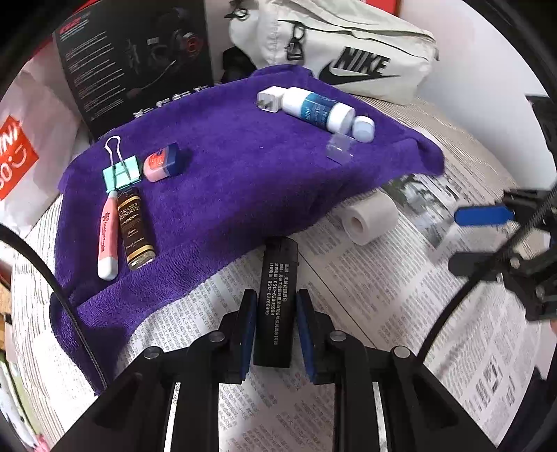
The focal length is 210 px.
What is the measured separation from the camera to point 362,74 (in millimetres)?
235

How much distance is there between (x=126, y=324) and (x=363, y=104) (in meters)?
0.30

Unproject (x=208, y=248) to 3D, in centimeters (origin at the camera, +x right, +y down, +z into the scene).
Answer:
(-3.5, 0.4, 10.7)

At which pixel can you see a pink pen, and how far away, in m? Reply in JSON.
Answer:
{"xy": [108, 233], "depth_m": 0.130}

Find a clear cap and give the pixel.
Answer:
(339, 150)

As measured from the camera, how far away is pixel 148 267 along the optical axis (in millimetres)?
95

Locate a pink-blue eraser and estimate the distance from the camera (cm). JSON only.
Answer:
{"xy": [162, 167], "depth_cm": 15.7}

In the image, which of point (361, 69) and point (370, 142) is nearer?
point (370, 142)

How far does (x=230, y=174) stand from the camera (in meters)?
0.17

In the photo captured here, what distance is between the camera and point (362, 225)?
13.2 cm

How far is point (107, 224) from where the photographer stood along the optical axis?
134 millimetres

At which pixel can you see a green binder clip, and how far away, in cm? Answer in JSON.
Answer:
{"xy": [122, 174], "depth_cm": 16.2}

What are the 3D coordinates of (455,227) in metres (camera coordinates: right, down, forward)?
(0.176, -0.013, 0.154)

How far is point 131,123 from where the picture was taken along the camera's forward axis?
0.18 metres

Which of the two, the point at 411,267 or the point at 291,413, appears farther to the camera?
the point at 411,267

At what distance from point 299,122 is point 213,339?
22.7 centimetres

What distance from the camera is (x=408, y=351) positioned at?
0.207 ft

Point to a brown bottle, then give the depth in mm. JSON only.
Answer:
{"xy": [134, 229], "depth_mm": 133}

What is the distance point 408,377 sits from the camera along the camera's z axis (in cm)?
5.1

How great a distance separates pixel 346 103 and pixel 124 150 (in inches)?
10.50

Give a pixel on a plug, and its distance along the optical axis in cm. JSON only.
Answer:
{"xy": [270, 99], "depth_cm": 21.2}

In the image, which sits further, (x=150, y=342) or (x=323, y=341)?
(x=150, y=342)

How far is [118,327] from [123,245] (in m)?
0.07
